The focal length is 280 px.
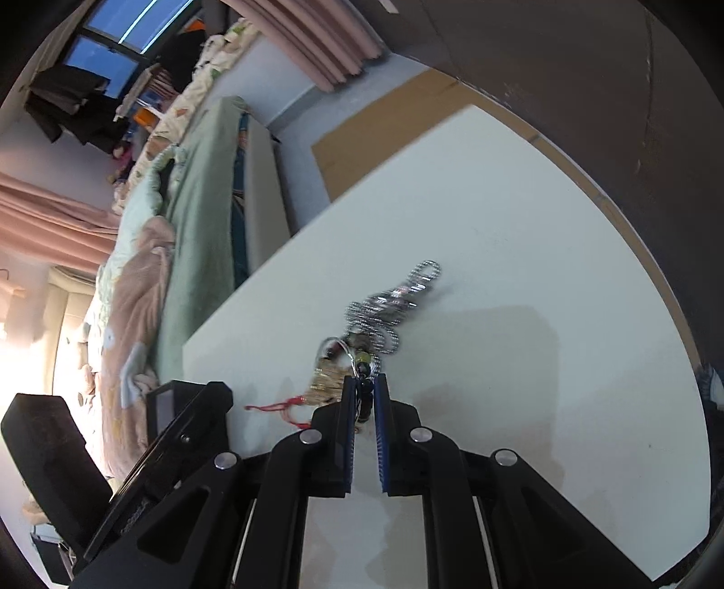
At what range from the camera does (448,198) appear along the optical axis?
16.8 centimetres

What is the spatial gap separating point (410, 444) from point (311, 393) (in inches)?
4.33

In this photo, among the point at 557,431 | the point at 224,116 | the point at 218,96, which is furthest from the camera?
the point at 218,96

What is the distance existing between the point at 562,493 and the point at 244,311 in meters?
0.30

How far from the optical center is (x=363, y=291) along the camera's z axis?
0.19 meters

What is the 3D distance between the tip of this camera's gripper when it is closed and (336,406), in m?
0.03

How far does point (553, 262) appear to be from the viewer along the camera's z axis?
0.12 m

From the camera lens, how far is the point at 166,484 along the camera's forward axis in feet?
0.26

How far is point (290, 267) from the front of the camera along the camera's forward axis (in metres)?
0.24

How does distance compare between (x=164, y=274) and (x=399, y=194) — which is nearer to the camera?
(x=399, y=194)

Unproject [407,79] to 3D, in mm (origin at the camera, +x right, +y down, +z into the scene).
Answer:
(204, -1033, 918)

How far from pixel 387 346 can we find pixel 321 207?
89.5 centimetres

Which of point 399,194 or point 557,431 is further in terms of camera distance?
point 399,194

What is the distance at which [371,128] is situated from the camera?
3.052 ft

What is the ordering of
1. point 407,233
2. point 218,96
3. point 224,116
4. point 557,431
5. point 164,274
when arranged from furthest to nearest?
point 218,96 > point 224,116 > point 164,274 > point 407,233 > point 557,431

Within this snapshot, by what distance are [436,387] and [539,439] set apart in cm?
6.5

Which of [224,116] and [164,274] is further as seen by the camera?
[224,116]

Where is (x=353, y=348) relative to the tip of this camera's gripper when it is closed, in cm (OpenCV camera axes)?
(-0.6, -1.4, 3.2)

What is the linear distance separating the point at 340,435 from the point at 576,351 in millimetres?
117

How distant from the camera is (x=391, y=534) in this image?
13.2cm

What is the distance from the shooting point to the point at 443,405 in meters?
0.14

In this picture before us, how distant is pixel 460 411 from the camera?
0.14 metres

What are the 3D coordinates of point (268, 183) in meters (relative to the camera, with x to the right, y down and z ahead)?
(-0.333, -0.454, 0.889)

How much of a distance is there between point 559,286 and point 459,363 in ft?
0.23

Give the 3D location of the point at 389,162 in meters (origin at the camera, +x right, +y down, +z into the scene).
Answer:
(0.023, -0.120, 0.205)

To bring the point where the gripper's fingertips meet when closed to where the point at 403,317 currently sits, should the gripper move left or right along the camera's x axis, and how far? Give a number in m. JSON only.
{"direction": "right", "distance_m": 0.025}

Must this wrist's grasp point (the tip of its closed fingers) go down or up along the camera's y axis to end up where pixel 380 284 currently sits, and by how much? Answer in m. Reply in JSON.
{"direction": "up", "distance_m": 0.053}
